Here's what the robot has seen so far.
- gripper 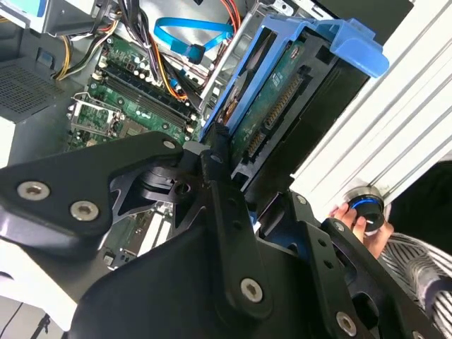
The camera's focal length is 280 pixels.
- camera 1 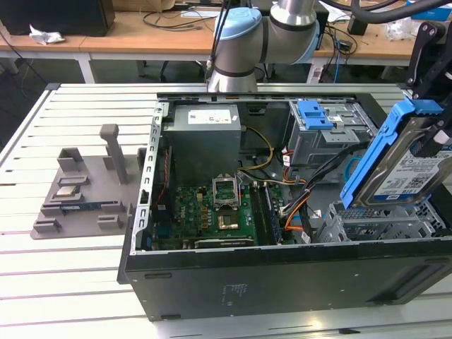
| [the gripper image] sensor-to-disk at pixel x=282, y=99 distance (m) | 0.112 |
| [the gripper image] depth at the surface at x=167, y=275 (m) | 0.065 |
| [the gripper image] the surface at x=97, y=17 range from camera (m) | 0.305 |
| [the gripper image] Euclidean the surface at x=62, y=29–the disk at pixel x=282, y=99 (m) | 0.257 |
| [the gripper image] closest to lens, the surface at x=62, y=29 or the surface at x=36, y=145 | surface at x=62, y=29 |
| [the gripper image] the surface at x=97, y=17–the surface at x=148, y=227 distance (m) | 0.325 |
